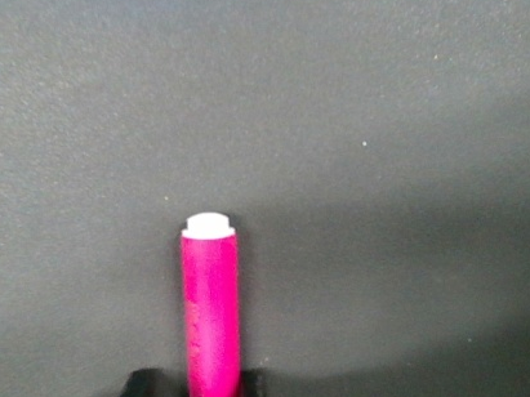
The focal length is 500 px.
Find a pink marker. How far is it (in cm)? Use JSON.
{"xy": [209, 240], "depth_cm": 13.4}
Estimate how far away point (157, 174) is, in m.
0.151
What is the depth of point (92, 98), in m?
0.147
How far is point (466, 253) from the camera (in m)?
0.155
